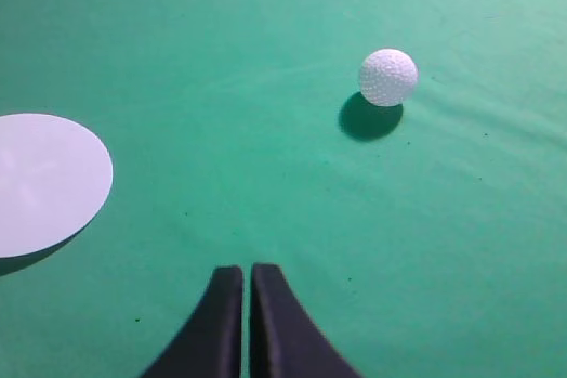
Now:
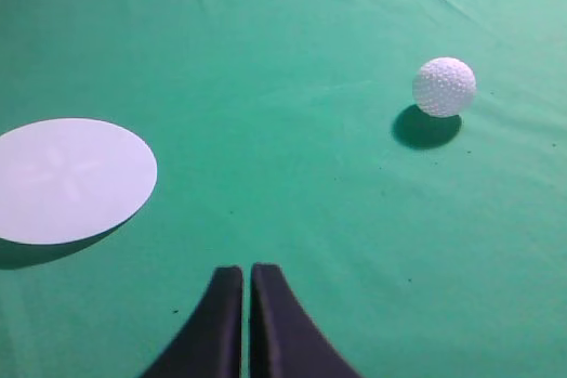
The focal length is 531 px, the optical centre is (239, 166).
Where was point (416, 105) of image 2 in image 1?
[361, 94]
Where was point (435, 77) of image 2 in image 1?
[379, 71]
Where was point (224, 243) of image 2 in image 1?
[181, 247]
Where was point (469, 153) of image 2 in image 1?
[408, 144]
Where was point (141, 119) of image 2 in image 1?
[93, 111]
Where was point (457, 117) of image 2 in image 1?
[399, 106]
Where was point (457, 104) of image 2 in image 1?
[399, 96]
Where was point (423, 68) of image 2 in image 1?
[368, 61]
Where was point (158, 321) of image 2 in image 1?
[122, 330]
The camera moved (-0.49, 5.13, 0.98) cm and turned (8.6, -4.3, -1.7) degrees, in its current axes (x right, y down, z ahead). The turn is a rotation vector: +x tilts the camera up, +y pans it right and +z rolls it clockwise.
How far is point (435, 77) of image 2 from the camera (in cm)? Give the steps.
In image 1: (379, 71)
Lens distortion: small
Corrected for the turn = (379, 71) rotated by (-8.6, 4.3, 1.7) degrees = (422, 155)
Disparity in y = 155 - 77 = 78 px
Pixels from centre = 155 - 166 = -11 px
Depth = (focal length × move down - pixels from centre × move ahead) / disparity = (531 × 5.13 - (-11) × 0.98) / 78 = (2724.03 - (-10.78)) / 78 = 2734.81 / 78 = 35.1 cm
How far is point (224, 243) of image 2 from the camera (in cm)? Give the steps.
In image 1: (181, 247)
Lens distortion: small
Corrected for the turn = (181, 247) rotated by (-8.6, 4.3, 1.7) degrees = (216, 329)
Disparity in y = 329 - 243 = 86 px
Pixels from centre = 329 - 166 = 163 px
Depth = (focal length × move down - pixels from centre × move ahead) / disparity = (531 × 5.13 - 163 × 0.98) / 86 = (2724.03 - 159.74) / 86 = 2564.29 / 86 = 29.8 cm
